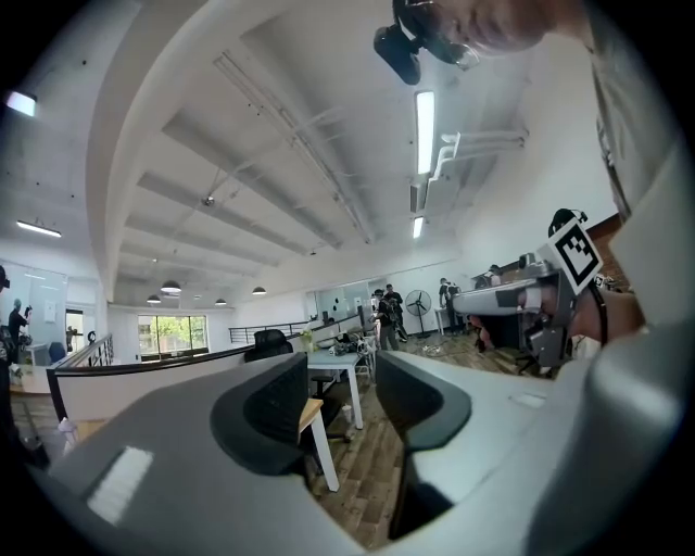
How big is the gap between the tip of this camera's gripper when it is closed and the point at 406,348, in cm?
443.3

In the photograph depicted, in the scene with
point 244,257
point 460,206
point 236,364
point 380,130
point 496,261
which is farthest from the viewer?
point 244,257

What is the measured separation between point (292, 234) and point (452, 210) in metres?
4.750

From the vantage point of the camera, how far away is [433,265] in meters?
5.058

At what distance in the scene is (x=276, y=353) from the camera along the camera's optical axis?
4.742 ft

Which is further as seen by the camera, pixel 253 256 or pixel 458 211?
pixel 253 256

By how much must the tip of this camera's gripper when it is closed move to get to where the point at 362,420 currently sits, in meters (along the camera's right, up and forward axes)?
(0.189, -1.553, 1.359)

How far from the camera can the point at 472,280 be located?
416.1cm

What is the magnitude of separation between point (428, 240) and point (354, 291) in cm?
316.8

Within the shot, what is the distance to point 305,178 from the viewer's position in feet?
9.285

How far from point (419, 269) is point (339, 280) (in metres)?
2.839

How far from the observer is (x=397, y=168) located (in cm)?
265.2

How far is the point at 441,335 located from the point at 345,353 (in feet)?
12.674

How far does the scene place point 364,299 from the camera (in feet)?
18.973

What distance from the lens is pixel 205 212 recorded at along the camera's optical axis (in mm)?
2884

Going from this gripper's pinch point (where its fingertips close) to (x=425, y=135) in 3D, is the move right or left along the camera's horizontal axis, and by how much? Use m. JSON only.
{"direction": "right", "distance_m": 0.906}

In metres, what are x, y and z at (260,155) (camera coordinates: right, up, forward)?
(-1.339, 1.920, 2.094)

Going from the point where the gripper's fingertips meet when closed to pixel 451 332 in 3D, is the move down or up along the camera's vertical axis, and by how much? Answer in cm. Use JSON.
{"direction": "down", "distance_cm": 161.7}

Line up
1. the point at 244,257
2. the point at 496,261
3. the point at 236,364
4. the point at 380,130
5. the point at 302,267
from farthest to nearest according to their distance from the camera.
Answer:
the point at 302,267, the point at 244,257, the point at 496,261, the point at 380,130, the point at 236,364

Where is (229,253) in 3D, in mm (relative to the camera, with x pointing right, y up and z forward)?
(-3864, 770, 4857)

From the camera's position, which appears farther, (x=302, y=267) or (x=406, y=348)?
(x=302, y=267)

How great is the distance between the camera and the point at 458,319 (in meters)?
4.414

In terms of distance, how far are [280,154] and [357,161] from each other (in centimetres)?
128.3

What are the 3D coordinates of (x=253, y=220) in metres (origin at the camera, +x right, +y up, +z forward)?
(-2.446, 1.496, 3.978)

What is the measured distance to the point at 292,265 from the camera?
6.596 meters

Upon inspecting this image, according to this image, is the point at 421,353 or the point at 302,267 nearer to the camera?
the point at 421,353

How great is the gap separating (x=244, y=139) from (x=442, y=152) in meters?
2.719
